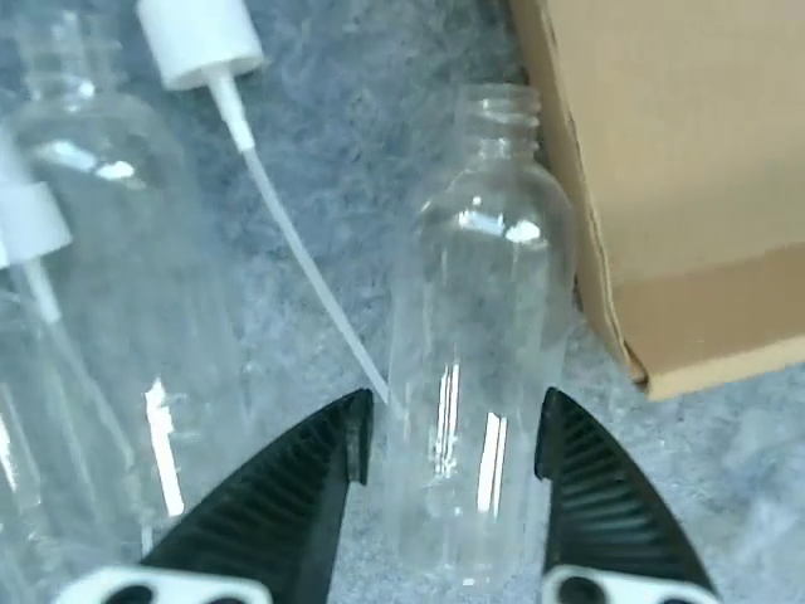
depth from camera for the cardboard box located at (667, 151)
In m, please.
Depth: 0.144 m.
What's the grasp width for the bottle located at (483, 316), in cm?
It's about 5.0 cm across.
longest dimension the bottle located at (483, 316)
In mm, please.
It's 150 mm long.
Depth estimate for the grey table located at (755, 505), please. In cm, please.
Maybe 17.5 cm.
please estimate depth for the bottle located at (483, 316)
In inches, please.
Somewhere near 6.2 in.
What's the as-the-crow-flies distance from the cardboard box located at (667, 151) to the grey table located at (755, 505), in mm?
approx 113 mm
